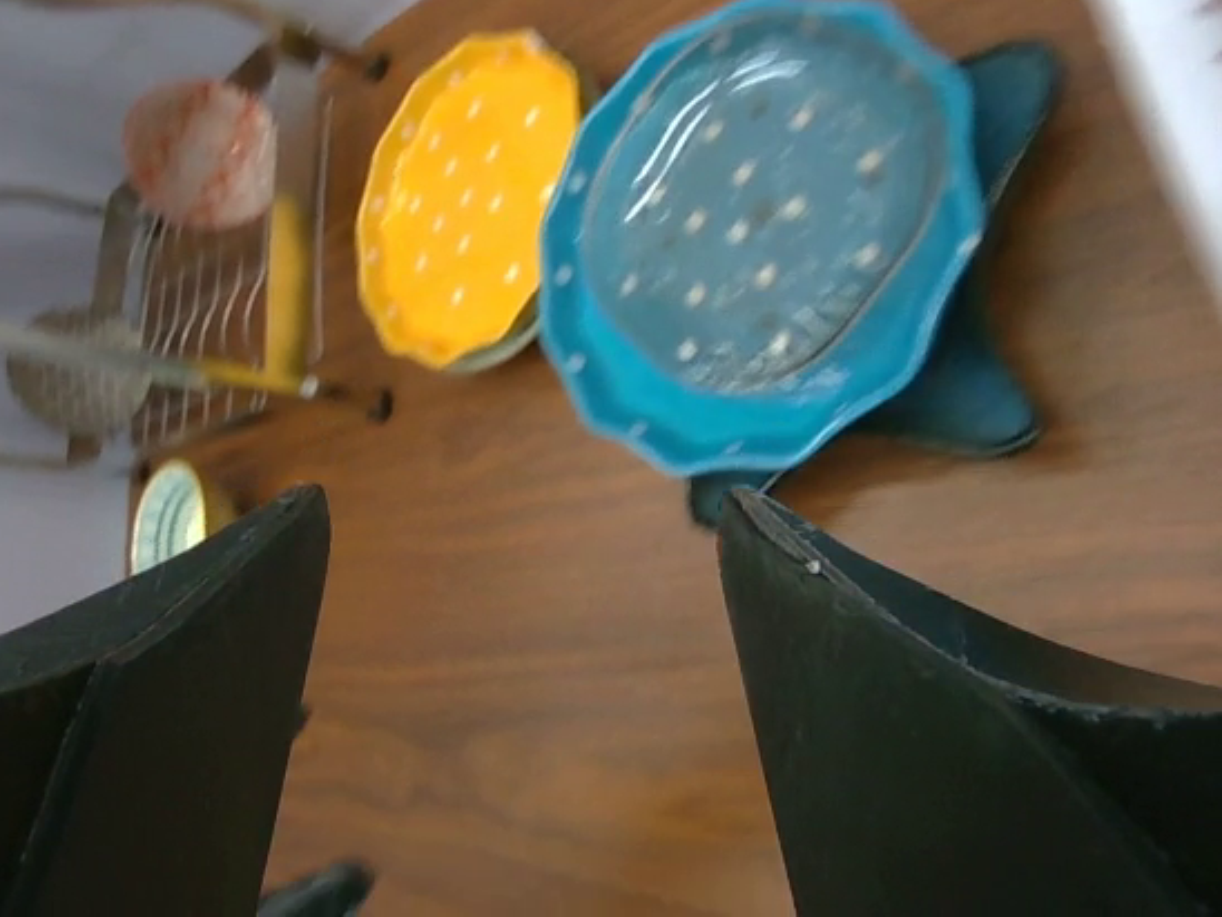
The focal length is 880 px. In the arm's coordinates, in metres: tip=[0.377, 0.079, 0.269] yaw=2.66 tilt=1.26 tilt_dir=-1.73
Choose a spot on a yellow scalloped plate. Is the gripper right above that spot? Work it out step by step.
Yellow scalloped plate: pixel (471, 152)
Where the gripper would land: (997, 561)
Error right in the image ≈ -0.251 m
Error up in the image ≈ 0.252 m
Image right, in the arm's axes = (cos(yaw), sin(yaw)) = (cos(2.66), sin(2.66)) = (-0.886, 0.463)
Image up, in the arm's axes = (-sin(yaw), cos(yaw)) = (-0.463, -0.886)
Move = error right · image right + error up · image up = -0.251 · (-0.886, 0.463) + 0.252 · (-0.463, -0.886) = (0.106, -0.339) m
Target = tip + move = (0.377, 0.079) + (0.106, -0.339) = (0.483, -0.260) m
Length of the move = √(0.106² + (-0.339)²) = 0.355 m
Lined up (within 0.02 m)? 0.355 ≥ 0.02, so no
